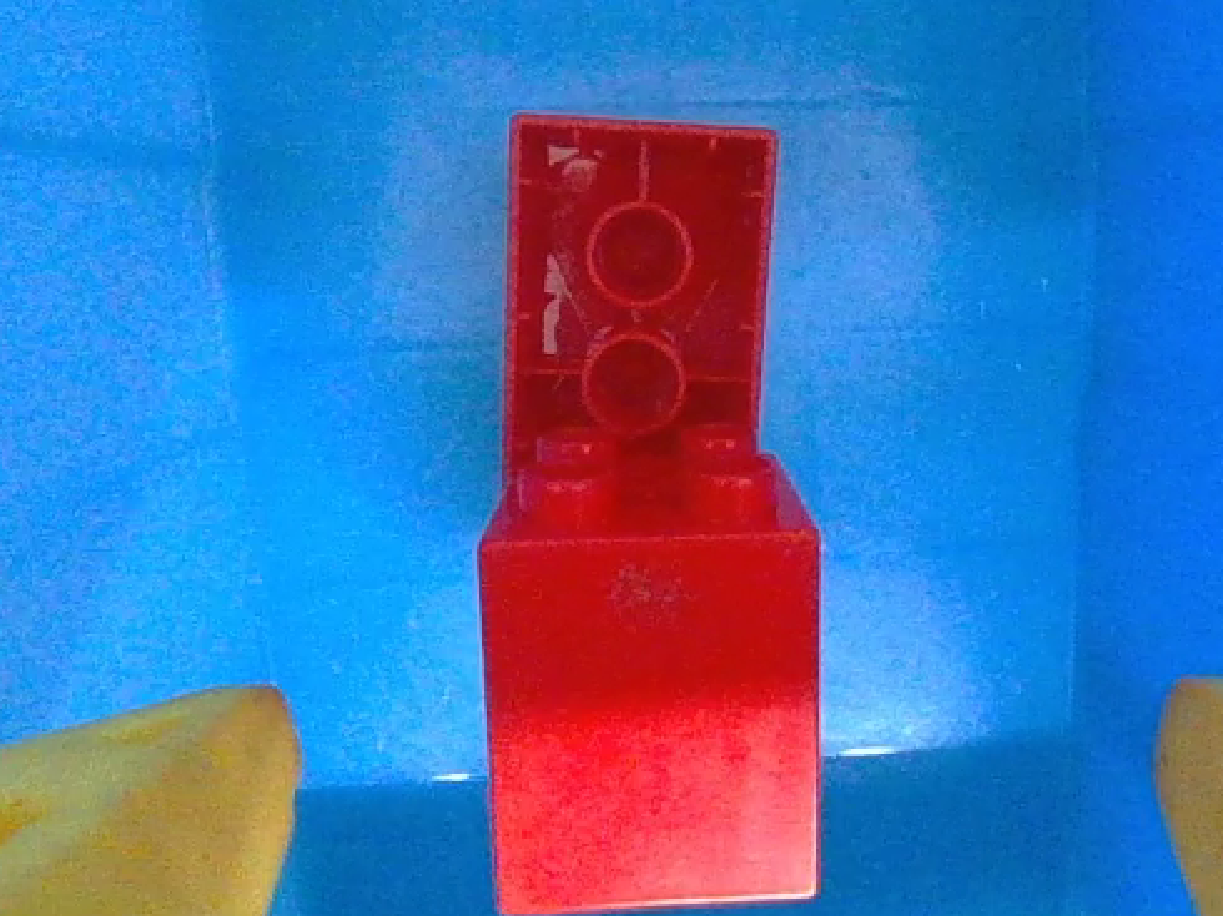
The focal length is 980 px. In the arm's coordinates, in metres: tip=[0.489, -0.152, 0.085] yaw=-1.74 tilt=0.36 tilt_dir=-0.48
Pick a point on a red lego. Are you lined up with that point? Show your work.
Red lego: pixel (647, 695)
Spot straight below the gripper: (721, 716)
Gap right in the picture ~ -0.008 m
Gap up in the picture ~ 0.003 m
Picture right, in the arm's axes = (cos(yaw), sin(yaw)) = (cos(-1.74), sin(-1.74)) = (-0.168, -0.986)
Picture up, in the arm's axes = (-sin(yaw), cos(yaw)) = (0.986, -0.168)
Move = gap right * picture right + gap up * picture up = -0.008 * (-0.168, -0.986) + 0.003 * (0.986, -0.168) = (0.004, 0.007) m
Goal = tip + move = (0.489, -0.152) + (0.004, 0.007) = (0.493, -0.145) m
Length of the move = sqrt(0.004**2 + 0.007**2) = 0.008 m
Lined up (within 0.02 m)? 0.008 < 0.02, so yes
